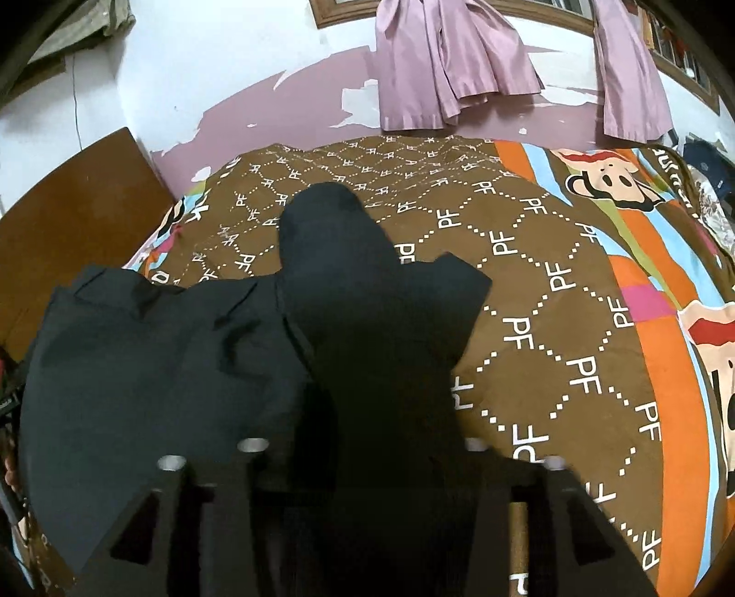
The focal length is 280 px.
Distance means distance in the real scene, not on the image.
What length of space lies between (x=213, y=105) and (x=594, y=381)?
1.212m

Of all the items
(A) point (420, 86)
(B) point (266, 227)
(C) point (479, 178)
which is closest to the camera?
(C) point (479, 178)

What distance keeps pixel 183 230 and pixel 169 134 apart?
669 mm

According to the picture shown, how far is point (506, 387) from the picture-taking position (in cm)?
18.7

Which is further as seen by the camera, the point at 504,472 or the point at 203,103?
the point at 203,103

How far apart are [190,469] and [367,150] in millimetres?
763

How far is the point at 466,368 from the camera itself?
214 millimetres

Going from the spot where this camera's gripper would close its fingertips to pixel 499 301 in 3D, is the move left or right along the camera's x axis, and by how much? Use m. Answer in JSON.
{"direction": "right", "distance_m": 0.123}

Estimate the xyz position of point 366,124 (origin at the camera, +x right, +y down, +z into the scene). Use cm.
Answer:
(1.1, -62.4, 75.0)

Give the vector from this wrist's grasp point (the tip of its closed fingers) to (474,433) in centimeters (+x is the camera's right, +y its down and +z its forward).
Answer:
(7.7, 4.3, 4.4)

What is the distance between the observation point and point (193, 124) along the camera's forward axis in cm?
74.1

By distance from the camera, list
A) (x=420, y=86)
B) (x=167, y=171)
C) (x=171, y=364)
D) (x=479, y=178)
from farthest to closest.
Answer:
(x=167, y=171), (x=420, y=86), (x=479, y=178), (x=171, y=364)

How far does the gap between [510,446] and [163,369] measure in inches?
8.82

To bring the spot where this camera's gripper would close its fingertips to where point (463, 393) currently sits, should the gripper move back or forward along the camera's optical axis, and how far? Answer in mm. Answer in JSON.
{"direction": "forward", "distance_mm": 71}

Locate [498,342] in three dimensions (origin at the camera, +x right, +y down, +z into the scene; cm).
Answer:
(11.3, 1.9, 21.7)

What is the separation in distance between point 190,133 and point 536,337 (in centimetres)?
124.4

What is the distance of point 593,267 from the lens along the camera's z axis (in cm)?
20.4

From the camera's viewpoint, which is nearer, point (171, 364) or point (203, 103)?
point (171, 364)

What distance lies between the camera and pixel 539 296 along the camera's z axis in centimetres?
22.1

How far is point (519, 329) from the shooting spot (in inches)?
8.50

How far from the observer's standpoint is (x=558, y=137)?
0.616 meters

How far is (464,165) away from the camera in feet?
1.282

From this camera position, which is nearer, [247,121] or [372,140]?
[372,140]

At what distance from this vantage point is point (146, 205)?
0.826m

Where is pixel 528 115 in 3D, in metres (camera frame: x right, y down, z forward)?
(0.526, -0.643, 0.600)

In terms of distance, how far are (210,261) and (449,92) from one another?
0.701 metres

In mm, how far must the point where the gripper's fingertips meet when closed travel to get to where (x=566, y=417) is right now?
144
